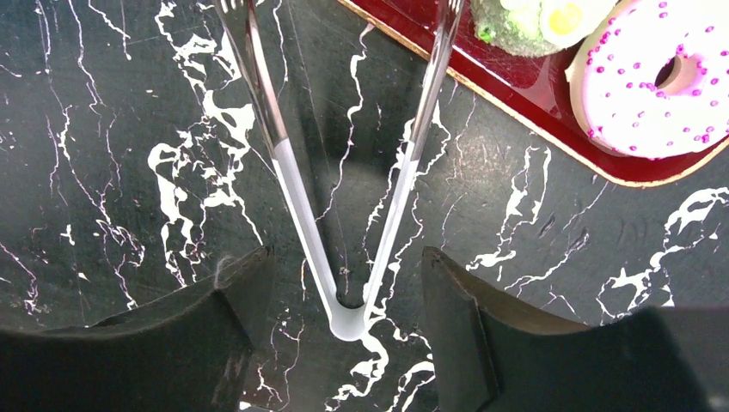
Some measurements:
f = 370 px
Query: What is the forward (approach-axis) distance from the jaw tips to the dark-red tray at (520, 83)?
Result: About 7.1 cm.
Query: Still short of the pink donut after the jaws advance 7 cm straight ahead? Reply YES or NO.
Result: NO.
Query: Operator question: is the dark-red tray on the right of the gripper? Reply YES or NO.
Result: YES.
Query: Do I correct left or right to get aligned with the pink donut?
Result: Right.
